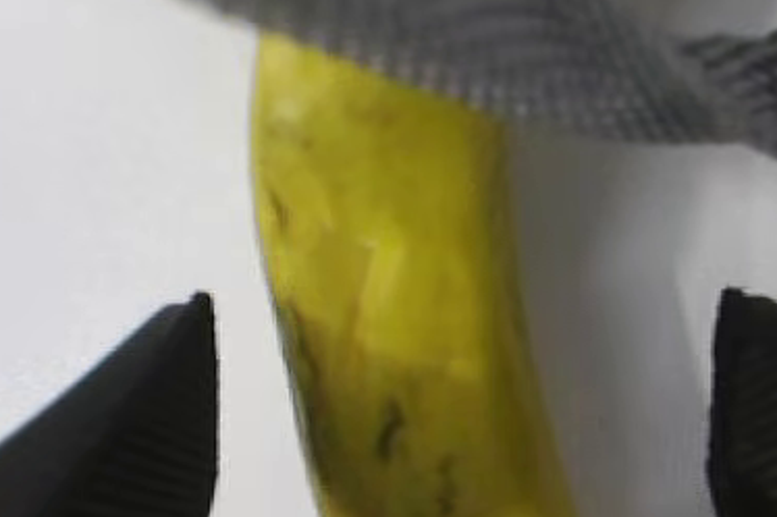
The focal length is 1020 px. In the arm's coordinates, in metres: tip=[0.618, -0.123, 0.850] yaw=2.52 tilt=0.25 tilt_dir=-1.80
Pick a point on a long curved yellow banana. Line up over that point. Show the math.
Long curved yellow banana: at (404, 399)
Going straight down, the gripper lands at: (458, 365)
Gap right in the picture ≈ -0.007 m
Gap up in the picture ≈ -0.004 m
Picture right, in the arm's axes = (cos(yaw), sin(yaw)) = (cos(2.52), sin(2.52)) = (-0.813, 0.582)
Picture up, in the arm's axes = (-sin(yaw), cos(yaw)) = (-0.582, -0.813)
Move = gap right × picture right + gap up × picture up = -0.007 × (-0.813, 0.582) + (-0.004) × (-0.582, -0.813) = (0.008, -0.001) m
Target = tip + move = (0.618, -0.123) + (0.008, -0.001) = (0.626, -0.124) m
Distance to move = √(0.008² + (-0.001)²) = 0.008 m
Already lined up (within 0.02 m)? 0.008 < 0.02, so yes
